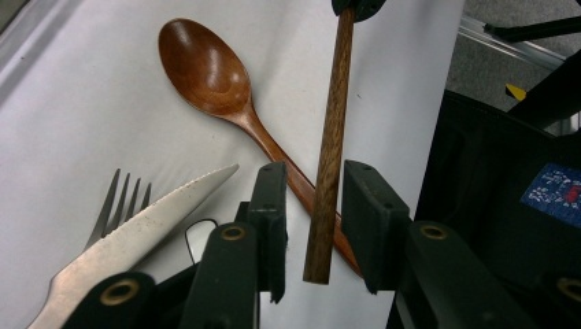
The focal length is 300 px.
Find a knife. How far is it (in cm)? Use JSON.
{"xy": [115, 252], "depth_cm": 13.7}
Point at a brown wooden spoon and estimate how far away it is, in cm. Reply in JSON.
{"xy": [206, 71], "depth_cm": 16.8}
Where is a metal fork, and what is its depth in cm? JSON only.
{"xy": [103, 229], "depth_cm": 15.1}
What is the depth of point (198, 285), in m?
0.054
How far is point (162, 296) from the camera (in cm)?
6.2
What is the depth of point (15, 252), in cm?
14.6
